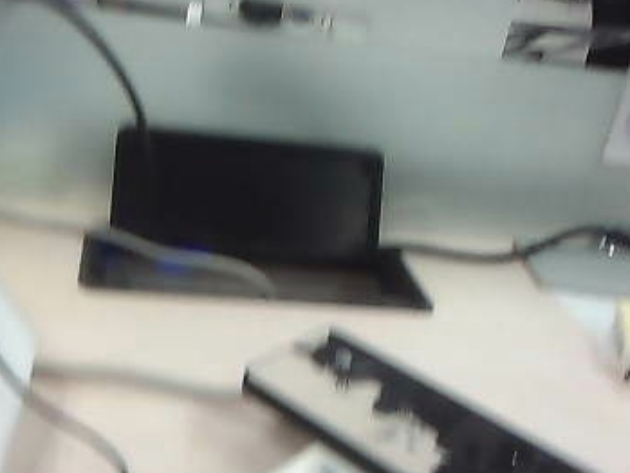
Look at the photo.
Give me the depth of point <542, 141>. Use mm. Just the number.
750
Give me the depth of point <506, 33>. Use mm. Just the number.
839
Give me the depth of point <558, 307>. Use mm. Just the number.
671
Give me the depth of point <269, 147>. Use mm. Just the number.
682
